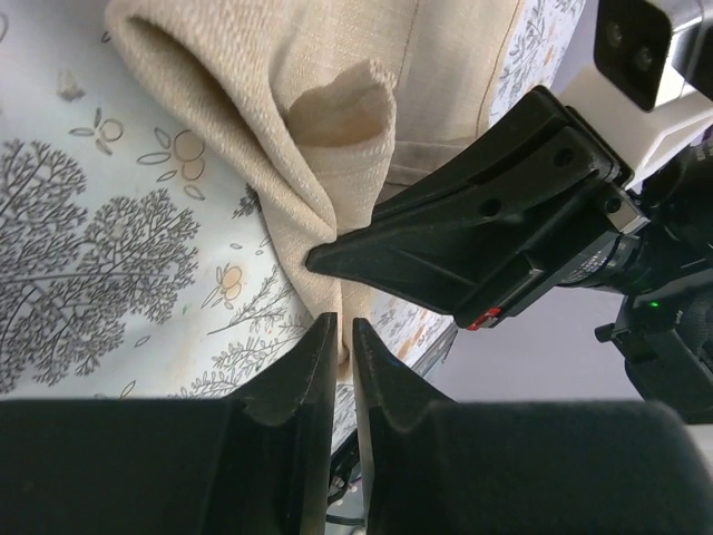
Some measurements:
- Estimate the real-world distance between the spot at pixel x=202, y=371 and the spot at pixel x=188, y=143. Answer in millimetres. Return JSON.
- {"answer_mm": 100}
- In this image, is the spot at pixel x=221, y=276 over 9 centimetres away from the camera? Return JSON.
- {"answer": true}
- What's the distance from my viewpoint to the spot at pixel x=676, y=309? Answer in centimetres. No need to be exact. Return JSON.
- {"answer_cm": 23}
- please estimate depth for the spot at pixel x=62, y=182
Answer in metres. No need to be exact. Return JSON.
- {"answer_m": 0.10}
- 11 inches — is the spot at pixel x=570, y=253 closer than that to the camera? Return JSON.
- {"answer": true}
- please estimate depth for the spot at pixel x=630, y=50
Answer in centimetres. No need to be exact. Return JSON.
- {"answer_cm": 16}
